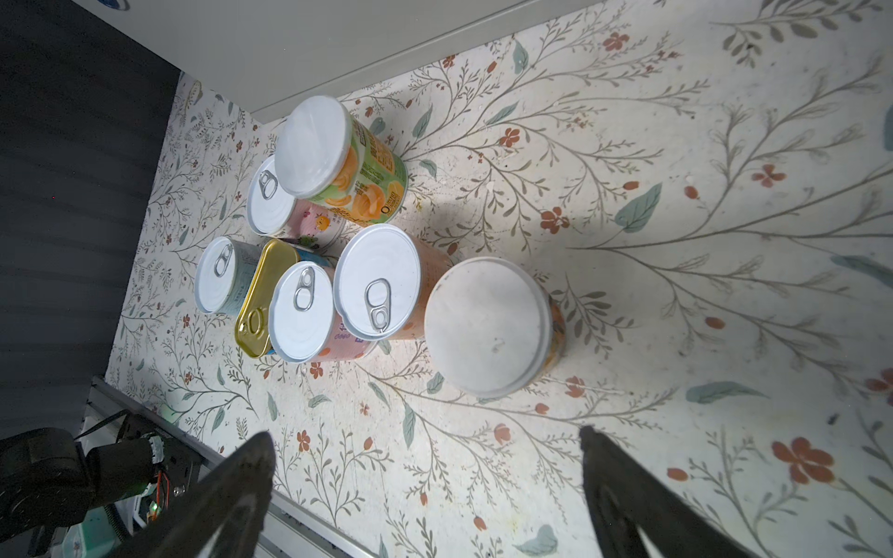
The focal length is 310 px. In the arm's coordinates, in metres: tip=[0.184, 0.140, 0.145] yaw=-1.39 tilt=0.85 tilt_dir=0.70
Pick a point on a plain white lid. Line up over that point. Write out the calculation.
Plain white lid: at (488, 316)
Where the gripper would land: (527, 398)
Error right in the picture ≈ 0.001 m
Error up in the picture ≈ 0.044 m
Picture right, in the arm's axes = (cos(yaw), sin(yaw)) = (cos(-1.39), sin(-1.39)) = (0.180, -0.984)
Picture up, in the arm's axes = (-sin(yaw), cos(yaw)) = (0.984, 0.180)
Move = error right × picture right + error up × picture up = 0.001 × (0.180, -0.984) + 0.044 × (0.984, 0.180) = (0.043, 0.007) m
Target = tip + move = (0.184, 0.140) + (0.043, 0.007) = (0.227, 0.147) m
Distance to move = √(0.043² + 0.007²) = 0.044 m
Lined up to begin with (within 0.02 m)? 0.044 ≥ 0.02, so no
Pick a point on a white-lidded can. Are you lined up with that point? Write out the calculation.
White-lidded can: at (227, 264)
Where the gripper would land: (527, 398)
Error right in the picture ≈ -0.270 m
Error up in the picture ≈ 0.109 m
Picture right, in the arm's axes = (cos(yaw), sin(yaw)) = (cos(-1.39), sin(-1.39)) = (0.180, -0.984)
Picture up, in the arm's axes = (-sin(yaw), cos(yaw)) = (0.984, 0.180)
Move = error right × picture right + error up × picture up = -0.270 × (0.180, -0.984) + 0.109 × (0.984, 0.180) = (0.059, 0.285) m
Target = tip + move = (0.184, 0.140) + (0.059, 0.285) = (0.243, 0.425) m
Distance to move = √(0.059² + 0.285²) = 0.291 m
Lined up (within 0.02 m)? 0.291 ≥ 0.02, so no
